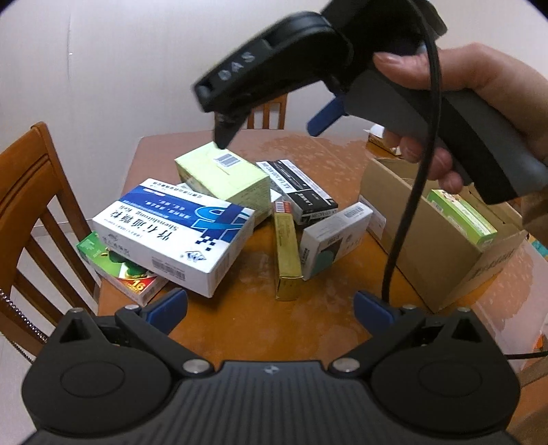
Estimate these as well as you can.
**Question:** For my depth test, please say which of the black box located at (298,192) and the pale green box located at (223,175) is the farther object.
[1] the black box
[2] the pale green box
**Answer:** [1]

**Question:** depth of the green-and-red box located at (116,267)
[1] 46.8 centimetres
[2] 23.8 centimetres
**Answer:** [2]

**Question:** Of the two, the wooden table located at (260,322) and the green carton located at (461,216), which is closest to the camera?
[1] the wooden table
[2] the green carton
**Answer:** [1]

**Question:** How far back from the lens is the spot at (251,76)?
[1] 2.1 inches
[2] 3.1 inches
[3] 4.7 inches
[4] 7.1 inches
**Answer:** [3]

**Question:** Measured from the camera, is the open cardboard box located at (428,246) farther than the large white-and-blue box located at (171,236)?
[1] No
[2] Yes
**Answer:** [2]

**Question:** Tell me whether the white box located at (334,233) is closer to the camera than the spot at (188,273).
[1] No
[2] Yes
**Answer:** [1]

